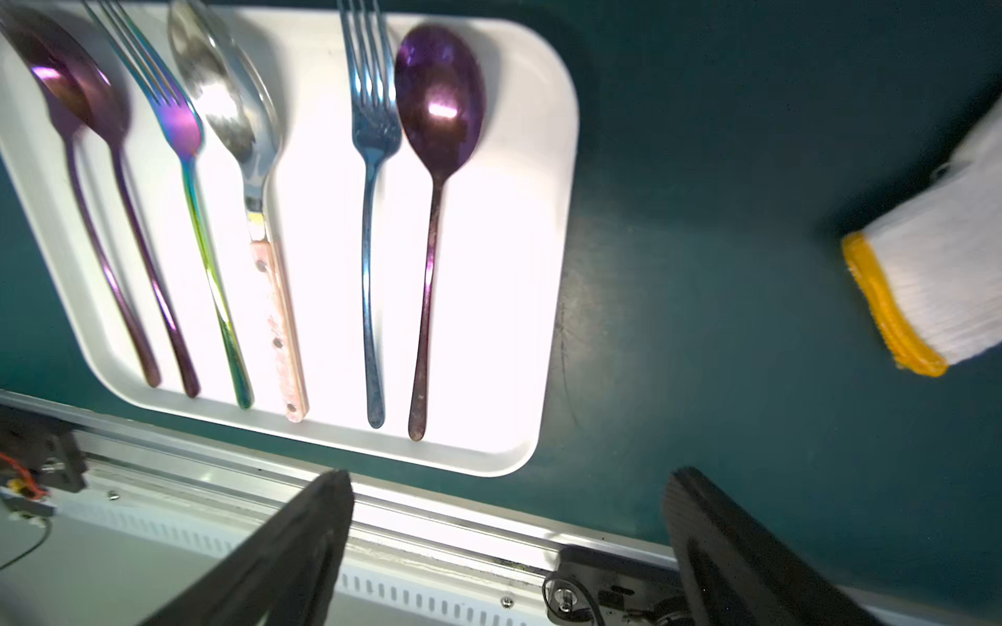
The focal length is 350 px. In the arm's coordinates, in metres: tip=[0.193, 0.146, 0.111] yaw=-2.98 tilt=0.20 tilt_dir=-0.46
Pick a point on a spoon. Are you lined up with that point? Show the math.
Spoon: pixel (440, 79)
Spot straight below the gripper: (539, 338)
Gap right in the image ≈ -0.044 m
Gap up in the image ≈ 0.110 m
Image right, in the arm's axes = (cos(yaw), sin(yaw)) = (cos(-2.98), sin(-2.98)) = (-0.987, -0.161)
Image up, in the arm's axes = (-sin(yaw), cos(yaw)) = (0.161, -0.987)
Move = gap right × image right + gap up × image up = -0.044 × (-0.987, -0.161) + 0.110 × (0.161, -0.987) = (0.061, -0.101) m
Target = tip + move = (0.193, 0.146) + (0.061, -0.101) = (0.254, 0.045) m
Length of the move = √(0.061² + (-0.101)²) = 0.118 m
Lined up (within 0.02 m)? 0.118 ≥ 0.02, so no
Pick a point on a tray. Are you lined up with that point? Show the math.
Tray: pixel (506, 203)
Spot straight below the gripper: (539, 338)
Gap right in the image ≈ -0.019 m
Gap up in the image ≈ 0.065 m
Image right, in the arm's axes = (cos(yaw), sin(yaw)) = (cos(-2.98), sin(-2.98)) = (-0.987, -0.161)
Image up, in the arm's axes = (-sin(yaw), cos(yaw)) = (0.161, -0.987)
Move = gap right × image right + gap up × image up = -0.019 × (-0.987, -0.161) + 0.065 × (0.161, -0.987) = (0.029, -0.061) m
Target = tip + move = (0.193, 0.146) + (0.029, -0.061) = (0.222, 0.085) m
Length of the move = √(0.029² + (-0.061)²) = 0.068 m
Lined up (within 0.02 m)? 0.068 ≥ 0.02, so no
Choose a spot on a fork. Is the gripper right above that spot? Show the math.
Fork: pixel (377, 133)
Spot straight below the gripper: (539, 338)
Gap right in the image ≈ -0.080 m
Gap up in the image ≈ 0.093 m
Image right, in the arm's axes = (cos(yaw), sin(yaw)) = (cos(-2.98), sin(-2.98)) = (-0.987, -0.161)
Image up, in the arm's axes = (-sin(yaw), cos(yaw)) = (0.161, -0.987)
Move = gap right × image right + gap up × image up = -0.080 × (-0.987, -0.161) + 0.093 × (0.161, -0.987) = (0.094, -0.079) m
Target = tip + move = (0.193, 0.146) + (0.094, -0.079) = (0.287, 0.067) m
Length of the move = √(0.094² + (-0.079)²) = 0.123 m
Lined up (within 0.02 m)? 0.123 ≥ 0.02, so no
